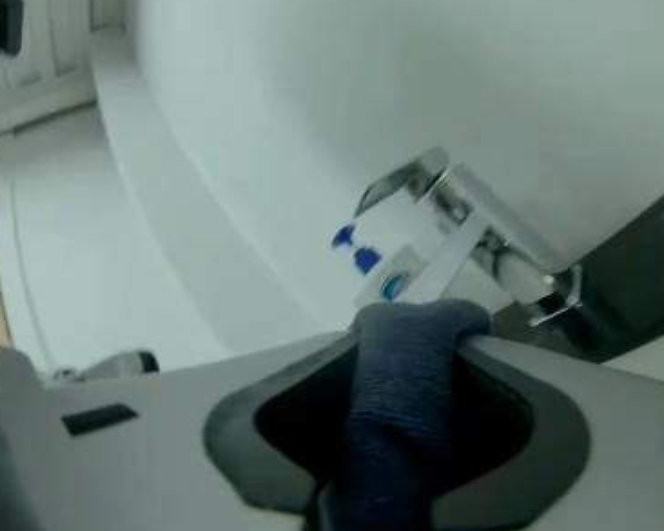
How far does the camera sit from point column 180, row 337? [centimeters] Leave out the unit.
78.8
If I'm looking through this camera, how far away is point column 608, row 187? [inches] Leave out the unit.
6.0
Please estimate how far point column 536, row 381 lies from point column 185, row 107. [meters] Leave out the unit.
0.905
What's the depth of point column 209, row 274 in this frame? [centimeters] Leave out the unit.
69.7
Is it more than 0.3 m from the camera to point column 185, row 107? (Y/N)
Y
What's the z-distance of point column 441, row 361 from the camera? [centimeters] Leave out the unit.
8.4
